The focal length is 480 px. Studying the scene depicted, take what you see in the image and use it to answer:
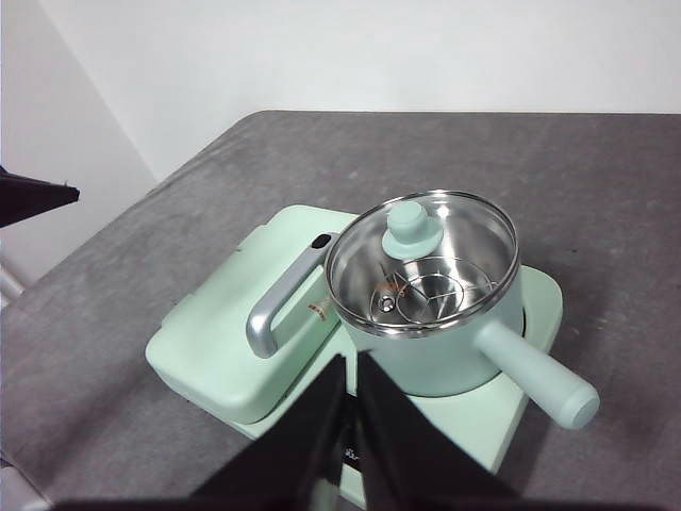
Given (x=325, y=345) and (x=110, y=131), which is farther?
(x=110, y=131)

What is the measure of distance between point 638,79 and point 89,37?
130.9cm

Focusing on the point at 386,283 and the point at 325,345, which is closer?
the point at 386,283

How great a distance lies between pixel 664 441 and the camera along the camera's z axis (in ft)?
1.192

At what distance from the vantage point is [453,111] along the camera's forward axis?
829 millimetres

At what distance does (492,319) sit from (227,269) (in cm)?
31.4

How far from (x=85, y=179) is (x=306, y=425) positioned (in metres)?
1.684

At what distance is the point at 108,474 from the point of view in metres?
0.495

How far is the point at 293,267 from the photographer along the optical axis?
446mm

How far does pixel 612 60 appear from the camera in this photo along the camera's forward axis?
64.2 centimetres

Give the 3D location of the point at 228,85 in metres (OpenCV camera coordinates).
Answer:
(-0.280, -0.390, 1.114)

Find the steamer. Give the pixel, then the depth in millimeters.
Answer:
[426,281], 388 millimeters

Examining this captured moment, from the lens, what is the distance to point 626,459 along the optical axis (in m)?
0.362

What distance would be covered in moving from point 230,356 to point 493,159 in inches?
18.34

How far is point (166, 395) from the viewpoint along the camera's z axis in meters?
0.549

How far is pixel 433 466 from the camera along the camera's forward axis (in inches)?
2.87

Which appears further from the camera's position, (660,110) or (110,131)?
(110,131)

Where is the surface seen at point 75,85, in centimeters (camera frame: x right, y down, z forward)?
(-79.9, -49.2, 140.5)
